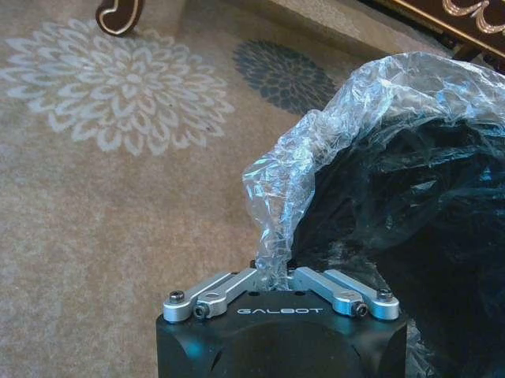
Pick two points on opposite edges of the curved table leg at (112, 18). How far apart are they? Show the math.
True size ≈ 9.9 cm
Edges: (95, 18), (139, 18)
Size in pixels = 139 - 95 = 44 px
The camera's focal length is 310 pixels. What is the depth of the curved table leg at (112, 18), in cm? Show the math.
Distance from the camera = focal length × true size / size in pixels = 310 × 9.9 / 44 = 69.8 cm
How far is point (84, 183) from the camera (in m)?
0.49
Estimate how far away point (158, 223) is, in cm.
50.4
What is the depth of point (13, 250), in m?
0.40
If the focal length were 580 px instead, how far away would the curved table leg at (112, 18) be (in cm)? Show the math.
Distance from the camera = focal length × true size / size in pixels = 580 × 9.9 / 44 = 130.5 cm
